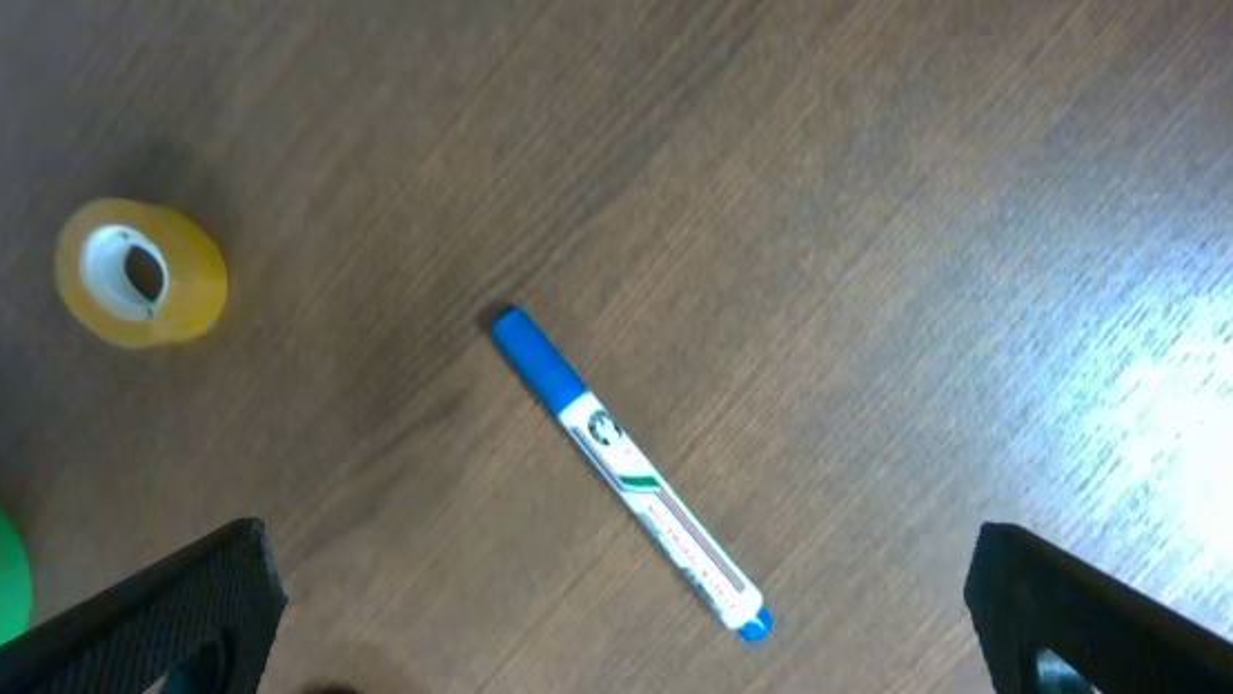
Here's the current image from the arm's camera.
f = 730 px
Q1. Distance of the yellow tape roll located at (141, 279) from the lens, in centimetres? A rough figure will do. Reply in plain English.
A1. The range from the camera to the yellow tape roll located at (141, 279) is 28 centimetres.

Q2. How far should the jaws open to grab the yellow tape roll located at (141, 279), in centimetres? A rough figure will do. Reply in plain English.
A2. A grasp on the yellow tape roll located at (141, 279) requires a jaw opening of about 6 centimetres.

